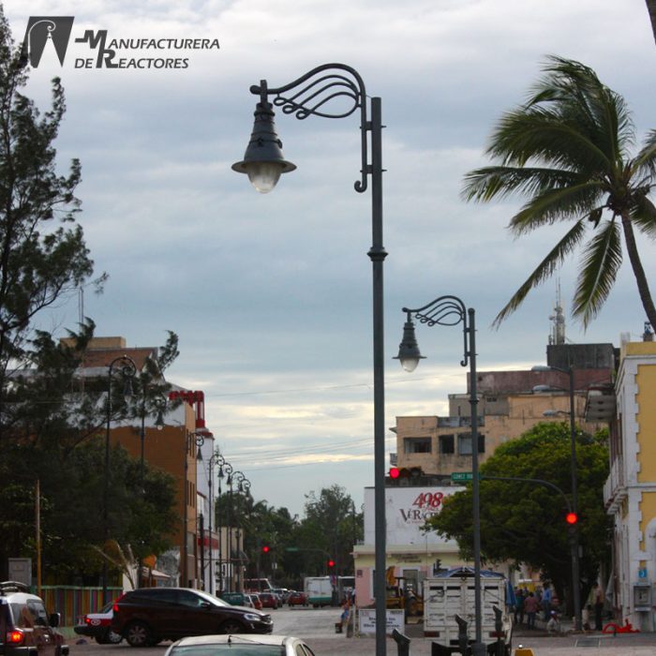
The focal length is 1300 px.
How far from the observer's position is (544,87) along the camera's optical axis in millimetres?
24969

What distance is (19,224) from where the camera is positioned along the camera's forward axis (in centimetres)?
4038

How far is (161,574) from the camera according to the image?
73.5 metres

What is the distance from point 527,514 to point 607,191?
32.8 meters

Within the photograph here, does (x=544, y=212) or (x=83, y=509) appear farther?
(x=83, y=509)

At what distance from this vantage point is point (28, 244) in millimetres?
40344

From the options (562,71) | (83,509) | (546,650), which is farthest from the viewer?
(83,509)

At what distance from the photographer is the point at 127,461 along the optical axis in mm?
70750

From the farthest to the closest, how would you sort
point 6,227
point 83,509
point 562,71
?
point 83,509
point 6,227
point 562,71

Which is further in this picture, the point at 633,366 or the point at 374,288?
the point at 633,366

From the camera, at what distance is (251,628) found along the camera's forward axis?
3466cm

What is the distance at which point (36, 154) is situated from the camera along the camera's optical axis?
39938 millimetres

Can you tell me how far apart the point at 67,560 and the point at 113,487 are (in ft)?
16.6

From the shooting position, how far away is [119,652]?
34812mm

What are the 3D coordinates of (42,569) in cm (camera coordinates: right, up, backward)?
(-1163, -983, -5309)

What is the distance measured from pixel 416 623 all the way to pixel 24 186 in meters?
25.1

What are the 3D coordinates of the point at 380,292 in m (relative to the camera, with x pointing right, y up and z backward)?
(0.56, 0.37, -13.71)

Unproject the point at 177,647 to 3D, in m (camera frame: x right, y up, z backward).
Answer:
(-1.40, -2.96, -12.09)

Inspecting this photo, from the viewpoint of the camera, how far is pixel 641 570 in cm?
4075

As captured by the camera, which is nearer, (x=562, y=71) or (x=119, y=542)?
(x=562, y=71)

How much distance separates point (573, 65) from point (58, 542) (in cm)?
3430

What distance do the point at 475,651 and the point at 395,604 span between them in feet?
114

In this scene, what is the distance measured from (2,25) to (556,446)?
1311 inches
